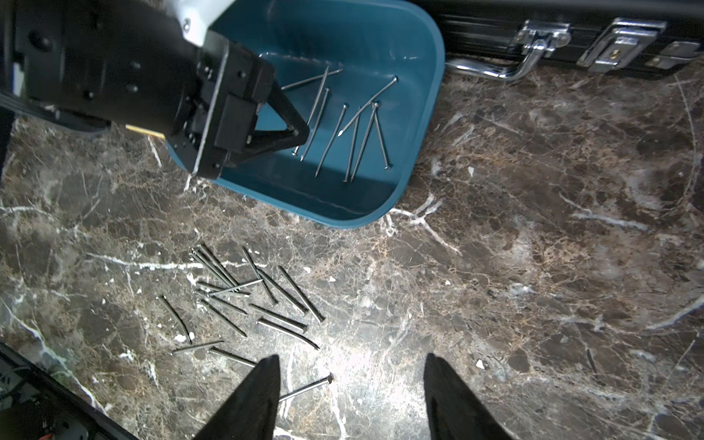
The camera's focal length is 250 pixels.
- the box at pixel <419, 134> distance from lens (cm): 17.2
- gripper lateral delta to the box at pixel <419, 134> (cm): right: 4.8
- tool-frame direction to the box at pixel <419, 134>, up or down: up
